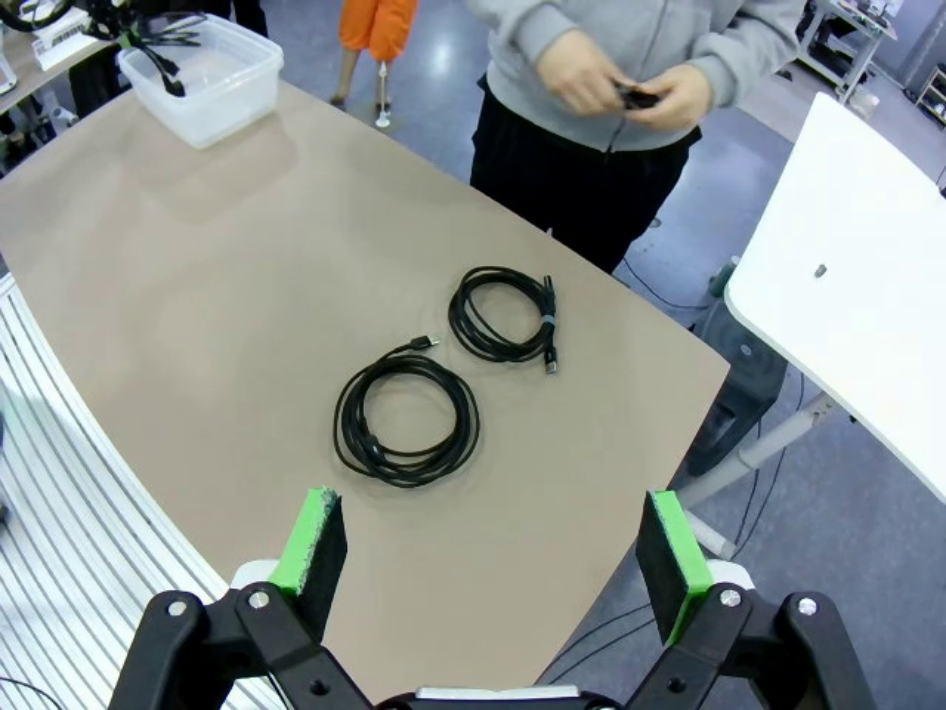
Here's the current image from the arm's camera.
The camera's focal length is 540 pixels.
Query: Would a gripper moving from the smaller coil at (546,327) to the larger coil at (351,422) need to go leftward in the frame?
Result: Yes
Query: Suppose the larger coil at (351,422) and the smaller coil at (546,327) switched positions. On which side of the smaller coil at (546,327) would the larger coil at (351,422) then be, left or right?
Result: Right
